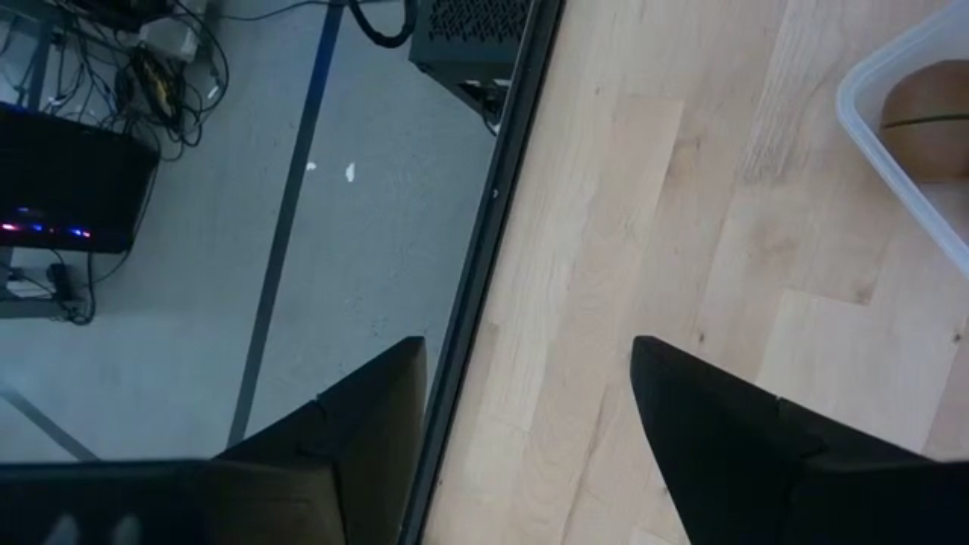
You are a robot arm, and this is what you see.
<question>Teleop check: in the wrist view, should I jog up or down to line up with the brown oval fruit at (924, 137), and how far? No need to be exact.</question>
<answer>0.04 m up</answer>
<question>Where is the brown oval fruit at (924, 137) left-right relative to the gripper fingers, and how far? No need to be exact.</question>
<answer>0.22 m to the right</answer>
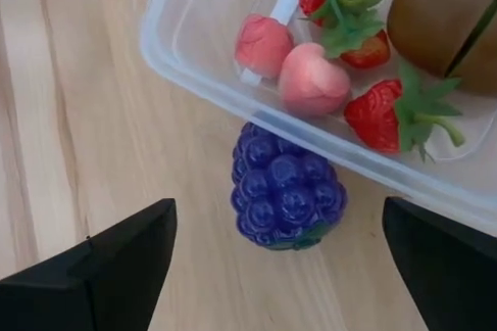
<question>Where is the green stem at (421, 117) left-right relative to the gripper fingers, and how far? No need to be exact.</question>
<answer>0.06 m to the right</answer>
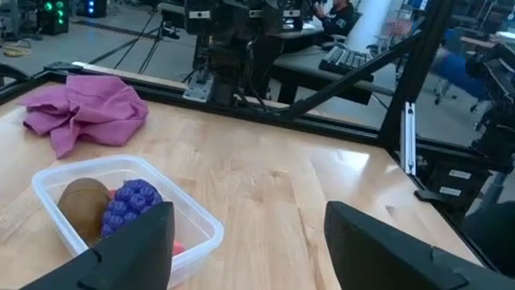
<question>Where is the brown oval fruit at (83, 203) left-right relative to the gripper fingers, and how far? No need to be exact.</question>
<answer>0.14 m to the left</answer>
